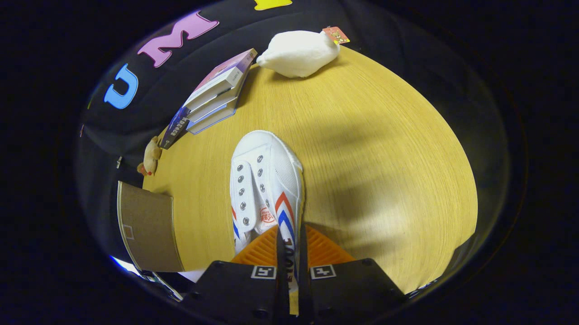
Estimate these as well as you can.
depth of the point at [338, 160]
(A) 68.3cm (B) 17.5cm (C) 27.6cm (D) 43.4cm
B
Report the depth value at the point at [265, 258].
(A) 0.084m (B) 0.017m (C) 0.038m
A
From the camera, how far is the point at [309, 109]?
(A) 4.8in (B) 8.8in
B
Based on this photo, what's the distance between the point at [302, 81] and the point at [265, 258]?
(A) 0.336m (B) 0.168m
A
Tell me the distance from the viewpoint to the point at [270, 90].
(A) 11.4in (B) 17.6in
A
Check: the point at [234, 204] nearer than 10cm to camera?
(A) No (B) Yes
A
